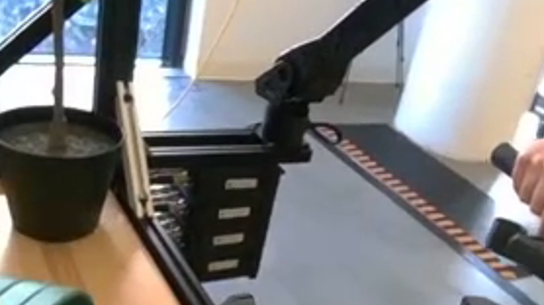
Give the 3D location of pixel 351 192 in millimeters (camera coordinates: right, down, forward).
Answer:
(353, 179, 2790)

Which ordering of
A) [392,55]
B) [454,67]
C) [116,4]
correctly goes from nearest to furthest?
[116,4] → [454,67] → [392,55]

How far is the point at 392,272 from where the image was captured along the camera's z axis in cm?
222.4

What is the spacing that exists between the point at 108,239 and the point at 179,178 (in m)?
0.19

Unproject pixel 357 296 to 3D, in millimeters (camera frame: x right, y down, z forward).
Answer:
(282, 474, 2048)

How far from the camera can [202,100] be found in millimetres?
3107

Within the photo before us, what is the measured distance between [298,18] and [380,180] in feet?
3.27

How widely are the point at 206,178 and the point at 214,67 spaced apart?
2.54 m

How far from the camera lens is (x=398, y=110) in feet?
12.21

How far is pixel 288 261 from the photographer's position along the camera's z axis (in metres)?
2.17

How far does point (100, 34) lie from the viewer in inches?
26.97

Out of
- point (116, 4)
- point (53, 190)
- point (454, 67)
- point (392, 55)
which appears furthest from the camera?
point (392, 55)

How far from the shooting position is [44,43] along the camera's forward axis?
27.51 inches

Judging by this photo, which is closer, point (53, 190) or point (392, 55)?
point (53, 190)

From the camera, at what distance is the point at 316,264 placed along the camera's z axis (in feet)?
7.17

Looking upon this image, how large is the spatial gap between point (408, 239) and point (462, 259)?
22.5 centimetres

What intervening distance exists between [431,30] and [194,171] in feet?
9.24

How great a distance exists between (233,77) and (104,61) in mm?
2724

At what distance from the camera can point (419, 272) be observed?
2.26 metres

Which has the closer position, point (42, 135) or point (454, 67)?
point (42, 135)

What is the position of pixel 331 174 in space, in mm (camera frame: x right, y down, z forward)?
(279, 107, 2932)

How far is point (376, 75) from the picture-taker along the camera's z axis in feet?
12.70
